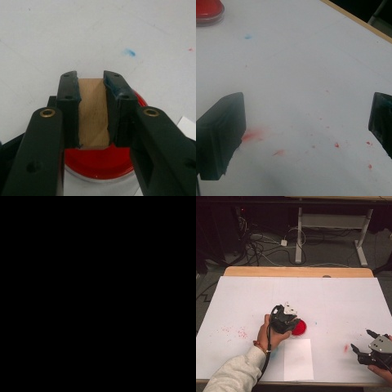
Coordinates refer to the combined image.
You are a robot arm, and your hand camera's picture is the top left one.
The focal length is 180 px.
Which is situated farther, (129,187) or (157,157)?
(129,187)

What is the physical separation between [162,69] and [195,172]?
134 mm

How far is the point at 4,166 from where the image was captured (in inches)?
2.39

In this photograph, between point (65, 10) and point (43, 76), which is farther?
point (65, 10)

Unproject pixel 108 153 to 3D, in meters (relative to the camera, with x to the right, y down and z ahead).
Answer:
(0.007, 0.038, 0.124)

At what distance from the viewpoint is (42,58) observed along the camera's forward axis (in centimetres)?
17.2

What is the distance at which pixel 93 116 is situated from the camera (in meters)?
0.10

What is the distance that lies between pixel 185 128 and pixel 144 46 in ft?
0.29

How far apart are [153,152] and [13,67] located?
0.15m

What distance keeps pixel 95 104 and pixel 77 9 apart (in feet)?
0.50

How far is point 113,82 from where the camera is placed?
0.10m

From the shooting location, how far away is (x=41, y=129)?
0.07 meters

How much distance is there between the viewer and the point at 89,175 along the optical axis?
0.380 feet

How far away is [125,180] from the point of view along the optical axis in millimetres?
129

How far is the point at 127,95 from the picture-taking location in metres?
0.09

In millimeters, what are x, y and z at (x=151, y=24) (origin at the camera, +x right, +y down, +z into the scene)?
(57, -79, 197)

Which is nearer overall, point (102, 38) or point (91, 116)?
point (91, 116)
